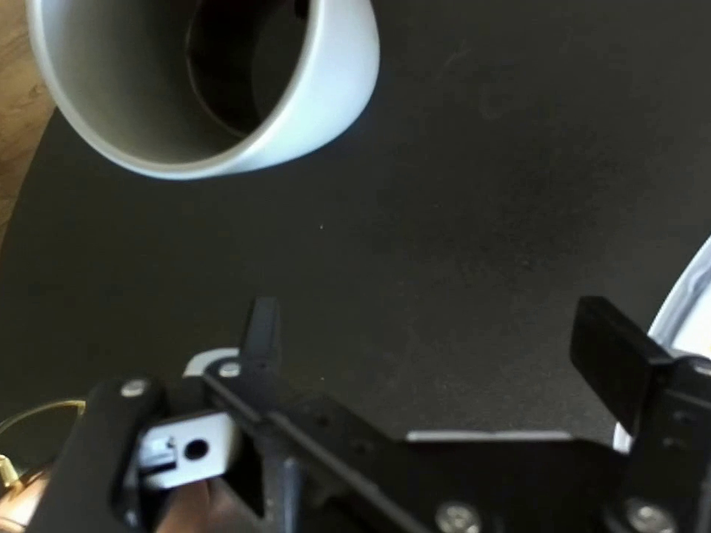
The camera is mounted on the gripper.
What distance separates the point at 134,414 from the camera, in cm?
9.8 cm

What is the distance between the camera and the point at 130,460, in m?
0.086 m

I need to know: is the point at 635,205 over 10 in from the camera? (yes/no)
no

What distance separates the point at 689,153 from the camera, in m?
0.207 m

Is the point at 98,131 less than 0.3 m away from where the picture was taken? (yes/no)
yes

